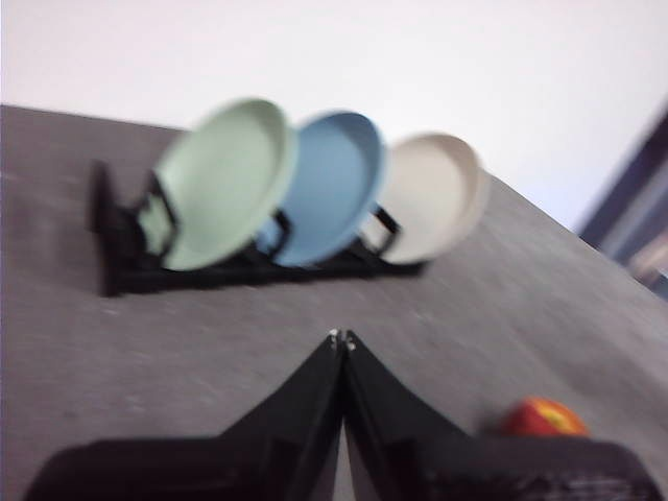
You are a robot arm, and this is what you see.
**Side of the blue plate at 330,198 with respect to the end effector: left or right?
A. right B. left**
B

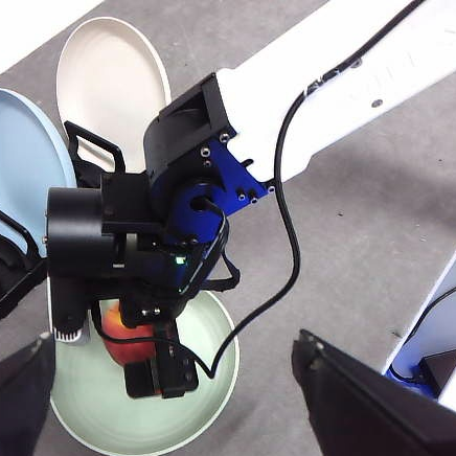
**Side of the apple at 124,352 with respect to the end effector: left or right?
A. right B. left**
B

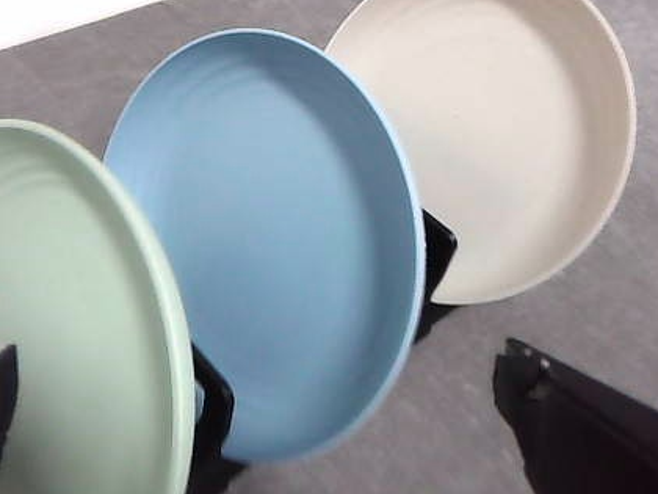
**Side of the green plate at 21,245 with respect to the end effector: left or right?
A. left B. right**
A

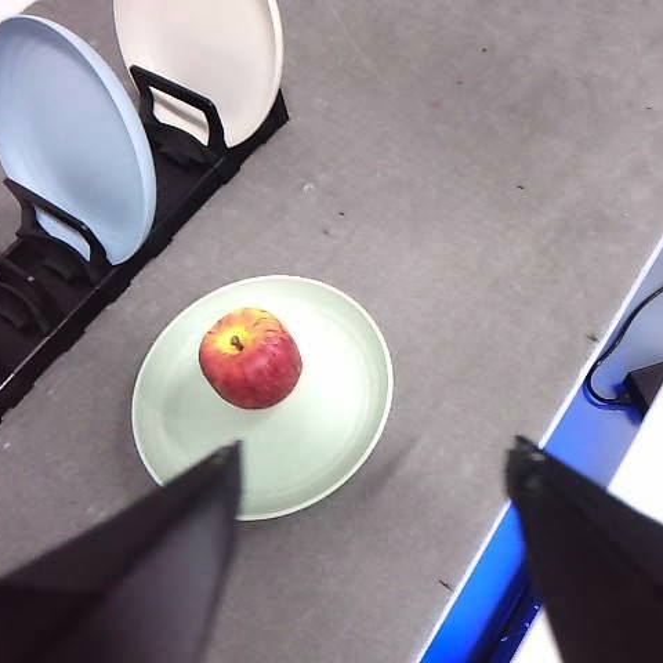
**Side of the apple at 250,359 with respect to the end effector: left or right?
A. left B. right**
A

